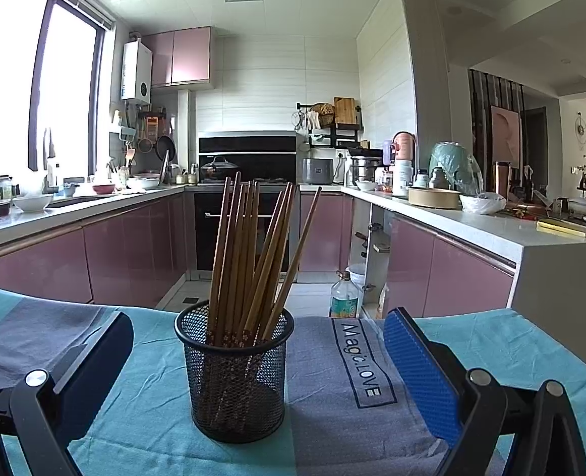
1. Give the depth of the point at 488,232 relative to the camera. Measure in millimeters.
619 millimeters
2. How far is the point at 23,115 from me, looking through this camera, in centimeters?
111.2 centimeters
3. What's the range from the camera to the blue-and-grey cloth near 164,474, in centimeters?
15.5 centimeters
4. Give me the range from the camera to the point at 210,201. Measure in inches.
89.3 inches
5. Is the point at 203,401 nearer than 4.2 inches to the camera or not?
nope
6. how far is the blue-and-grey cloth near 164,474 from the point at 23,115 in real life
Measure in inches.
73.6 inches
